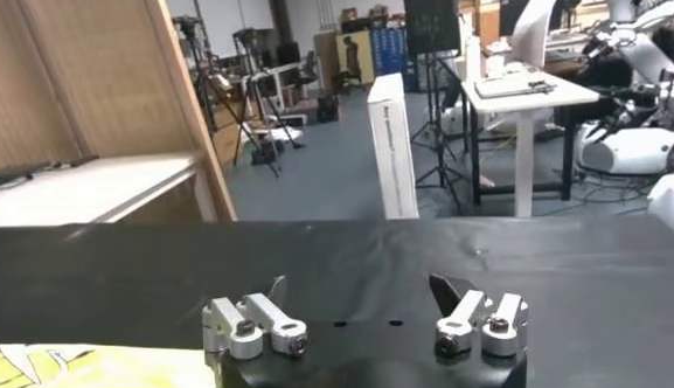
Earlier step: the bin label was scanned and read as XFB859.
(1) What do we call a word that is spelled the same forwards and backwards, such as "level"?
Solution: A word that reads the same in both directions is called a palindrome.
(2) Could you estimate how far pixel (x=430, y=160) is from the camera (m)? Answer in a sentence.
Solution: Its depth is about 3.19 metres.
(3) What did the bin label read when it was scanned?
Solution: The bin label read XFB859.
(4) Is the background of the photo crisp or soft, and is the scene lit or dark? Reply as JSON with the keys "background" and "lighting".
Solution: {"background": "soft", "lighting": "lit"}
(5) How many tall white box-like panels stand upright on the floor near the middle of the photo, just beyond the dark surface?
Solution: One
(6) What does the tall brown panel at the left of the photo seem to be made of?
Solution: Wood
